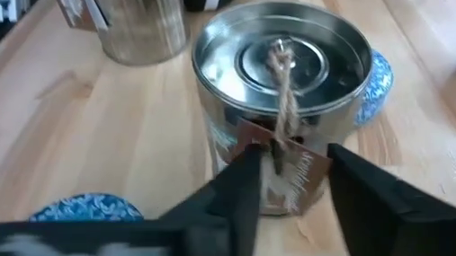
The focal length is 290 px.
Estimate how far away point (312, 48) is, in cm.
12.0
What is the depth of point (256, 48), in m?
0.118
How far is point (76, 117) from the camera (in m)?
0.203
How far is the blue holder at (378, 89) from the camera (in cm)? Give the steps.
True span: about 4.4 cm
Opposite edges: (369, 121), (384, 59)
Apparent span = sqrt((384 - 369)^2 + (121 - 59)^2) = 64 px
Depth = focal length * true span / apparent span = 290 * 4.4 / 64 = 19.9 cm
